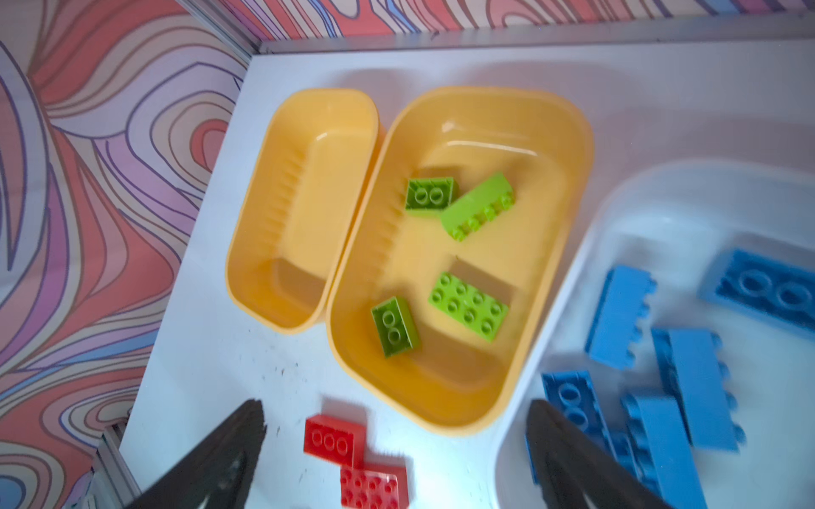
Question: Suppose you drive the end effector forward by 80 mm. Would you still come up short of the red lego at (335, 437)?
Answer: Yes.

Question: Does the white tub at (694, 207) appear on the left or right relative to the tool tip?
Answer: right

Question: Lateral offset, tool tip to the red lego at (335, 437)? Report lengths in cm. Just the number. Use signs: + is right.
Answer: -5.5

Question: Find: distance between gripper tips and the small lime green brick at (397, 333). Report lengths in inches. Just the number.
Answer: 7.4

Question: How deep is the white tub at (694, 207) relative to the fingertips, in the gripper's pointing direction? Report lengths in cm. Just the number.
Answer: 11.9

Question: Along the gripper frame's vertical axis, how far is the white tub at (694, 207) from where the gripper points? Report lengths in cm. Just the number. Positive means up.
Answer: 2.8

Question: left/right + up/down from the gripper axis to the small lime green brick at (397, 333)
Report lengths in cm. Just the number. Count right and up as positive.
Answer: [0.8, -10.4]

